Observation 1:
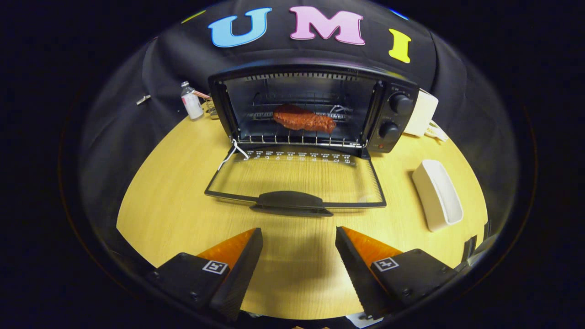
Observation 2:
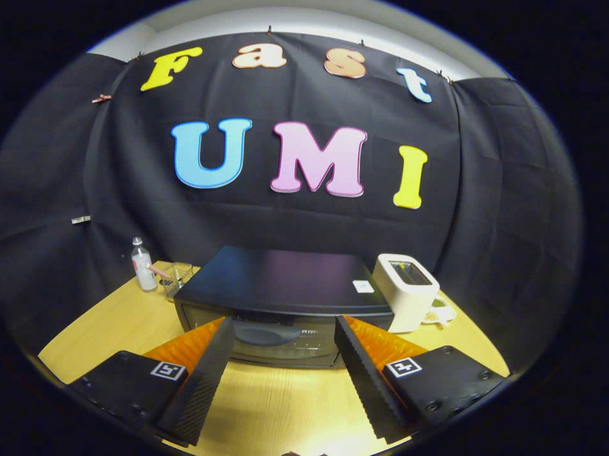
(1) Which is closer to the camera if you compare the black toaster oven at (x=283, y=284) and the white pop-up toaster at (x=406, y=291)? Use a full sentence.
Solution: In the comparison between the black toaster oven at (x=283, y=284) and the white pop-up toaster at (x=406, y=291), the closer to the camera is the black toaster oven.
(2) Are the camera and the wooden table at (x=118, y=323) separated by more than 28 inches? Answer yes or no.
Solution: No
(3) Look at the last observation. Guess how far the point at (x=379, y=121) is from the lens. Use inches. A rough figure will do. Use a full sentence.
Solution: The point at (x=379, y=121) is at a depth of 29 inches.
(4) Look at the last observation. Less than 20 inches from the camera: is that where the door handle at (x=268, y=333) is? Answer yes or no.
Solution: Yes
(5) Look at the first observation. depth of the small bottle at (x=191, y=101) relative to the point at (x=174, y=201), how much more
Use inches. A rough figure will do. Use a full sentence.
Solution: Behind the point at (x=174, y=201), at a greater camera distance, sits the small bottle at (x=191, y=101), by 6 inches.
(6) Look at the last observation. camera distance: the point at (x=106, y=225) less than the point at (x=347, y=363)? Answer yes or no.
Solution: No
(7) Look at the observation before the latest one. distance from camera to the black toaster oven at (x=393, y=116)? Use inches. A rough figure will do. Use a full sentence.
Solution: From the lens, the black toaster oven at (x=393, y=116) is about 8 inches away.
